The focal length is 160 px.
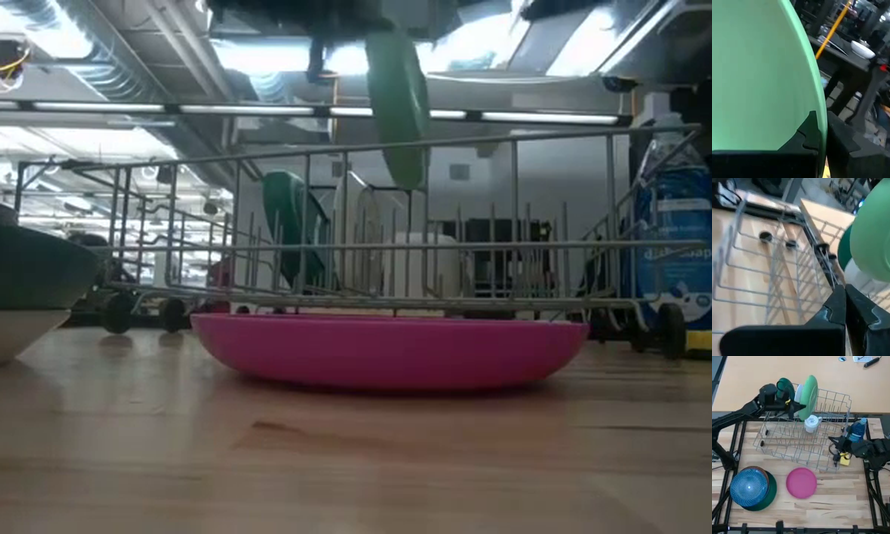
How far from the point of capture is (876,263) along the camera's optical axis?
0.28 m

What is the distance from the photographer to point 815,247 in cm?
68.0

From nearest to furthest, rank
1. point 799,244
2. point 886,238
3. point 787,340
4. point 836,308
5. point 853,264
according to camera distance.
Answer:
point 787,340 < point 836,308 < point 886,238 < point 853,264 < point 799,244

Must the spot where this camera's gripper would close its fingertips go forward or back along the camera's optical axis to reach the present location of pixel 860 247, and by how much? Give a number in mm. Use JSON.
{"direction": "forward", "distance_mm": 174}

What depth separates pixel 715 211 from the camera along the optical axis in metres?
0.61

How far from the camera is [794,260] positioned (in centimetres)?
59.5

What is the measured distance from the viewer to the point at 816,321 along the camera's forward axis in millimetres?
60

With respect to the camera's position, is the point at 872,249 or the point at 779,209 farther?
the point at 779,209

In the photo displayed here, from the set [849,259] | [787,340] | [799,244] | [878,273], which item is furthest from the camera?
[799,244]

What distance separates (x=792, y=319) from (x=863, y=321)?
15.52 inches

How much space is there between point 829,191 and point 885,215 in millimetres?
4208

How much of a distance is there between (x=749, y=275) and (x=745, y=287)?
44 millimetres

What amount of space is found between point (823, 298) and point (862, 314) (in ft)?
1.54

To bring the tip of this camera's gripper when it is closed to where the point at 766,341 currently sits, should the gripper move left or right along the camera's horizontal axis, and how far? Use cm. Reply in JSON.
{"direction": "left", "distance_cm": 3.5}

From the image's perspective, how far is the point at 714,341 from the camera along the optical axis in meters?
0.34

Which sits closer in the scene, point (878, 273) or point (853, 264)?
point (878, 273)

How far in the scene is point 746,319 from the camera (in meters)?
0.39

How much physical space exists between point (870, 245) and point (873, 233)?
0.02 metres

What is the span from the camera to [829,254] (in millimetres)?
671

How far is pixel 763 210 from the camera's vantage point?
716 mm

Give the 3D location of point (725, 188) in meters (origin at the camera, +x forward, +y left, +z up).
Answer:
(0.636, 0.272, 0.290)

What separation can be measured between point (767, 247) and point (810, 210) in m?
0.48

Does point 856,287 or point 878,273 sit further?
point 856,287

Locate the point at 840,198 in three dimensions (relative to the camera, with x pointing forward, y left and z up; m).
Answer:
(3.873, -0.977, 1.701)

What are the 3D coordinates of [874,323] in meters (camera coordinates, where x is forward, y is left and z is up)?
(0.055, -0.027, -0.021)

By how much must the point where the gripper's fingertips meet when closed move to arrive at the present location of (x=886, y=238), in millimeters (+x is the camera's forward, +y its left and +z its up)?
(135, -110, 65)

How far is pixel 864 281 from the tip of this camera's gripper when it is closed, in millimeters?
327
